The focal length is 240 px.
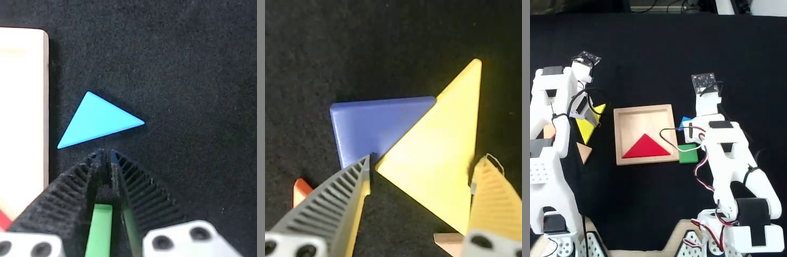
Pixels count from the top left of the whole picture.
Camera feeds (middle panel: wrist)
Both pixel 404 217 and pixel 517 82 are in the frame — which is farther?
pixel 404 217

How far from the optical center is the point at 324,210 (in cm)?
8.8

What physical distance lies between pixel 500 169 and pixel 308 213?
3.90 inches

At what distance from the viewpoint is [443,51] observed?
11.1cm

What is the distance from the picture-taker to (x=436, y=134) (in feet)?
0.383

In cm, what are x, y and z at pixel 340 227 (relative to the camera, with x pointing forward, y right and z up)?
(8.2, -1.8, -3.3)

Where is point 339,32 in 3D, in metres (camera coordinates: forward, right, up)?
(0.109, -0.024, 0.043)

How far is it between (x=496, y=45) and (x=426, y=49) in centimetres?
3.1

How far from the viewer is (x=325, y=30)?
0.109m

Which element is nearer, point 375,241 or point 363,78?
point 363,78

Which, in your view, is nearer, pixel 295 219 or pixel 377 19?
pixel 295 219

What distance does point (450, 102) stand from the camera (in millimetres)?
113

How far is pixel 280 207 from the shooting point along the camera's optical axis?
145 mm

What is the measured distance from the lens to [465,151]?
0.121 m

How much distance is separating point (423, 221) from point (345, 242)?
0.072 m

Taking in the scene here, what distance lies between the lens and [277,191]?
0.462 feet

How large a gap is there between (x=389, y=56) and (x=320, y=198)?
69mm
